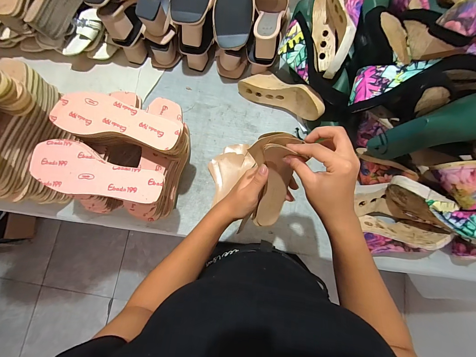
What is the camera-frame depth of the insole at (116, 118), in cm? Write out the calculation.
Edge pixels: (53, 108), (181, 131)
True span parallel to the image plane ≈ 23.7 cm
Span in pixels = √((181 − 53)² + (131 − 108)²) = 130 px
Focal length ≈ 230 px
Depth = focal length × true span / span in pixels = 230 × 23.7 / 130 = 41.9 cm
